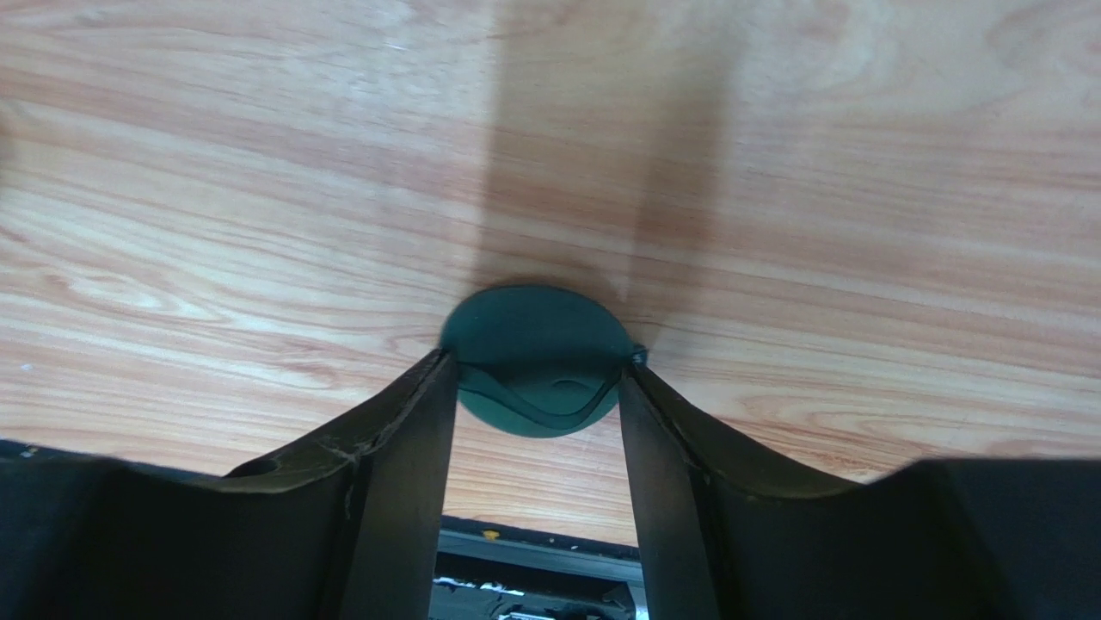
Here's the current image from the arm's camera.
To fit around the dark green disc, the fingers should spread 5.1 cm.
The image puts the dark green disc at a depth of 14.2 cm.
